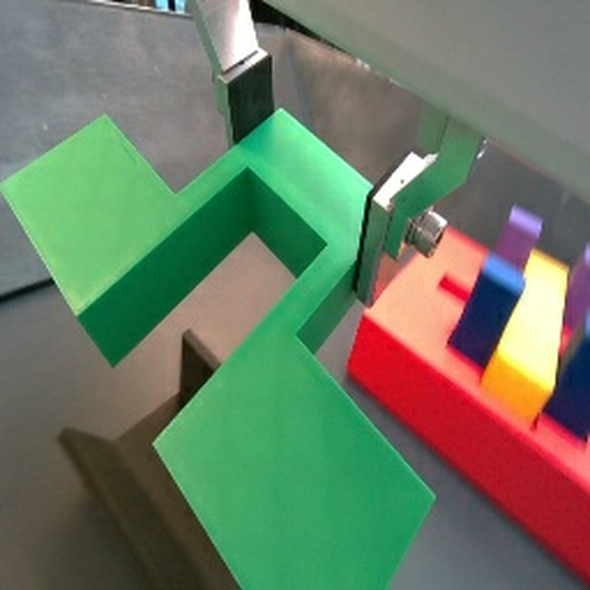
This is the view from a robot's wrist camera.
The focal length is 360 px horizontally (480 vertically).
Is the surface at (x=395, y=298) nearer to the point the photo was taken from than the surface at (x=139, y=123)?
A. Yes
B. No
A
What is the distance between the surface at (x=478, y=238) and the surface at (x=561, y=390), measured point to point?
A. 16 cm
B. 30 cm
B
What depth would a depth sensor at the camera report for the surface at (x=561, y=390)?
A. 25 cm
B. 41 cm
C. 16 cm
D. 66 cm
A
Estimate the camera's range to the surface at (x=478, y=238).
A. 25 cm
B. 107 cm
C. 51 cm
C
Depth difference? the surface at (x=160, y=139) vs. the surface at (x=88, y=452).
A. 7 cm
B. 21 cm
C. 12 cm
B
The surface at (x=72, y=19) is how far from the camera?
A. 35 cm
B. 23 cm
A
